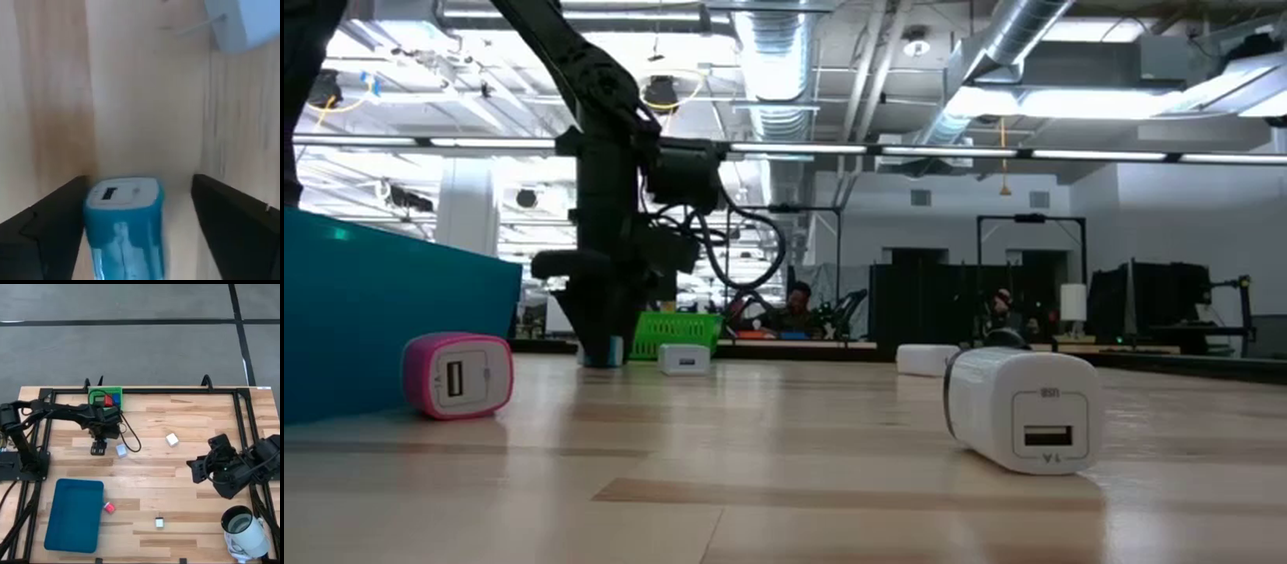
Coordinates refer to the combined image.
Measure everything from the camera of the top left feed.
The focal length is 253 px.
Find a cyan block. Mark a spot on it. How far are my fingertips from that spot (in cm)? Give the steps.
Where the fingertips would meet: at (144, 186), depth ≈ 11.0 cm
Cyan block: at (124, 226), depth ≈ 8.0 cm
Forward = object depth - fingertip depth = 8.0 - 11.0 = -3.0 cm
Right of the fingertips ≈ -0.9 cm
Down from the fingertips ≈ 0.7 cm
Straight-line distance = sqrt(forward^2 + right^2 + down^2) = sqrt((-3.0)^2 + (-0.9)^2 + 0.7^2) = 3.2 cm
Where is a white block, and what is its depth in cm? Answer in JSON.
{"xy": [266, 20], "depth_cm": 6.9}
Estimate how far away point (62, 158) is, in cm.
10.7
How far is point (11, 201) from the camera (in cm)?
11.3
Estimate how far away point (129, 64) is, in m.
0.10
